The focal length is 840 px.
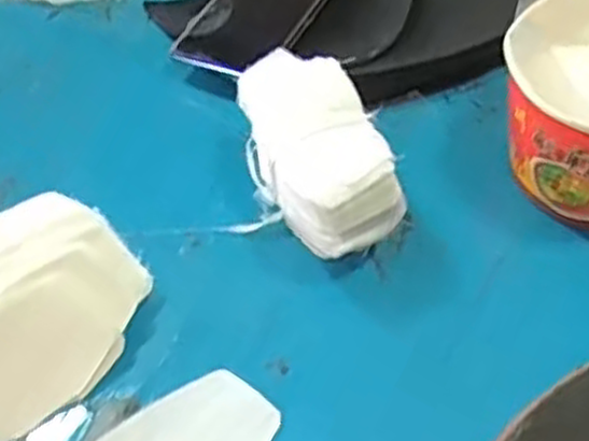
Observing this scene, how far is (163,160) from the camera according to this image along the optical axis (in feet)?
1.624

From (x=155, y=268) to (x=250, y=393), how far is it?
0.297ft

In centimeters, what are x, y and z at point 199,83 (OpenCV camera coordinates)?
(-6.1, -8.8, 53.8)

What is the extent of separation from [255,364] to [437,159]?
0.543 ft

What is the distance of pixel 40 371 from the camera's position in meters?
0.397

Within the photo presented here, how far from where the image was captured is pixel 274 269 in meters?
0.444

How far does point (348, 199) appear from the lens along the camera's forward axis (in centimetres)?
39.5

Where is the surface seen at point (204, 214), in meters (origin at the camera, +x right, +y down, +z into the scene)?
(-0.051, -0.003, 0.469)

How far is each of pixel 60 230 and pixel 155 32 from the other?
20.0cm

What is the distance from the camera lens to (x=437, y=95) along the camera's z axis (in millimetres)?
514

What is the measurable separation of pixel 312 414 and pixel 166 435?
0.226 feet

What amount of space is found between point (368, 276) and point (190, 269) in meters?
0.096

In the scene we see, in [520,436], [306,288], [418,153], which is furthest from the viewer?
[418,153]

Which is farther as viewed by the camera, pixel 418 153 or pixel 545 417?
pixel 418 153

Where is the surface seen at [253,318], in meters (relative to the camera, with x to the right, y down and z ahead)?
(-0.021, 0.050, 0.426)

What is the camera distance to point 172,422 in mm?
395

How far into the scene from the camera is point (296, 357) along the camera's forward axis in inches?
16.17

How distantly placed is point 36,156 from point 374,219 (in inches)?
8.57

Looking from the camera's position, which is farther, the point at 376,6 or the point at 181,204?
the point at 376,6

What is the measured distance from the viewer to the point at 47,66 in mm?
552

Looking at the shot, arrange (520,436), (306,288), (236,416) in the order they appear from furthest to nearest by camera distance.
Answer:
(306,288) > (236,416) > (520,436)

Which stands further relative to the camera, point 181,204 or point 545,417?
point 181,204

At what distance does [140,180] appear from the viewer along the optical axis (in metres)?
0.487
